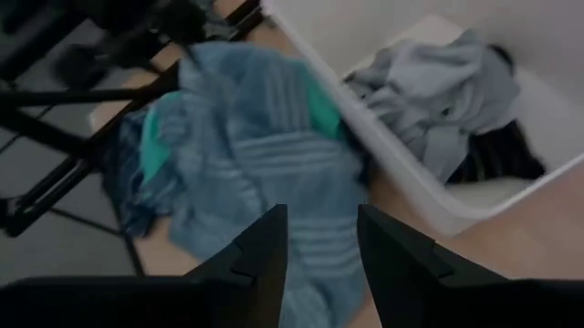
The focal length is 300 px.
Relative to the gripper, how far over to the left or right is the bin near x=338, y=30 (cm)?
5.9 right
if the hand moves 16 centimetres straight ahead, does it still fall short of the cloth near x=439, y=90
Yes
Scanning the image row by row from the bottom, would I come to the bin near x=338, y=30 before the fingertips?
No
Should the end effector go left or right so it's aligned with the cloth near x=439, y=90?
right
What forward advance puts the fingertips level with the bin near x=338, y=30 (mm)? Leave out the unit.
421
